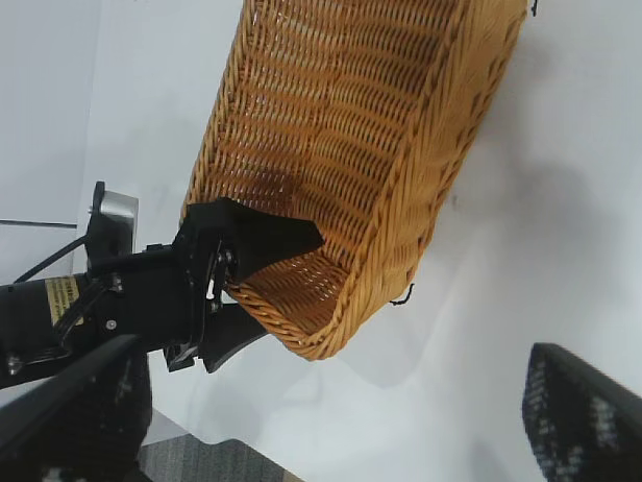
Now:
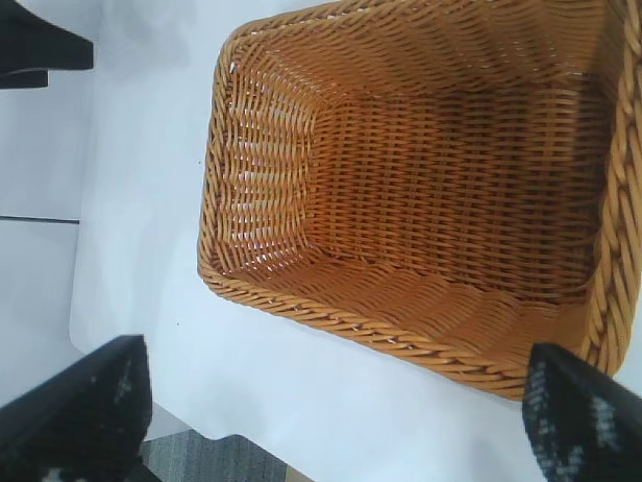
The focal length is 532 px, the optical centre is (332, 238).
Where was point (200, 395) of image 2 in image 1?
[197, 400]
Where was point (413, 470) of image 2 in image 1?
[409, 473]
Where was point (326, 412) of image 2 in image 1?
[323, 416]
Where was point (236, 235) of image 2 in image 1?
hidden
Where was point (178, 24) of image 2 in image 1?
[176, 29]
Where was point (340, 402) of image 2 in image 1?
[337, 406]
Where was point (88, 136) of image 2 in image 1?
[85, 140]
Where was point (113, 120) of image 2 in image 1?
[110, 125]
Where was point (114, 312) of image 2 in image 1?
hidden
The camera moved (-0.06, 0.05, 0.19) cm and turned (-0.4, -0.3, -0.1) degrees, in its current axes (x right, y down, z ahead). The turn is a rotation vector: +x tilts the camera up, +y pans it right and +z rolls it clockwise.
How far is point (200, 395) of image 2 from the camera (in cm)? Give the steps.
Same point in image 1: (197, 400)
Lens distortion: small
Corrected for the turn = (197, 400) rotated by (0.4, 0.3, 0.1) degrees = (200, 396)
Disparity in y = 396 - 395 = 1 px, too small to triangulate
Depth ≈ 55.3 cm
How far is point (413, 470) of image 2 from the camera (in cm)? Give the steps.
Same point in image 1: (409, 473)
Lens distortion: small
Corrected for the turn = (409, 473) rotated by (0.4, 0.3, 0.1) degrees = (411, 469)
Disparity in x = 411 - 413 = -2 px, too small to triangulate
Depth ≈ 37.8 cm
